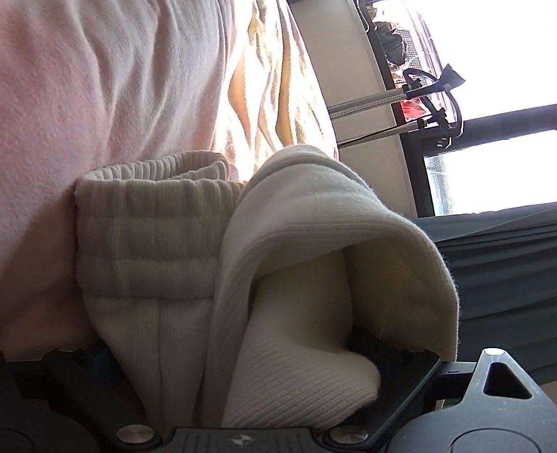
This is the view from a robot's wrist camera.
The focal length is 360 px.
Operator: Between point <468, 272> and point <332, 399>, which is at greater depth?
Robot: point <468, 272>
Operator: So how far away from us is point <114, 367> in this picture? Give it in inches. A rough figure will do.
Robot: ~4 inches
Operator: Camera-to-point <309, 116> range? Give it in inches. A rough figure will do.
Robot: ~18 inches
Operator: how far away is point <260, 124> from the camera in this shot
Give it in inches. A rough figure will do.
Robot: ~14 inches
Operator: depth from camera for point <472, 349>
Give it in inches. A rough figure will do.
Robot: ~71 inches
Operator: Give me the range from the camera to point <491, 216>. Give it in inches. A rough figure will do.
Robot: ~62 inches
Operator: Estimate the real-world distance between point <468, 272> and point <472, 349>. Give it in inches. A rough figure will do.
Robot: ~20 inches
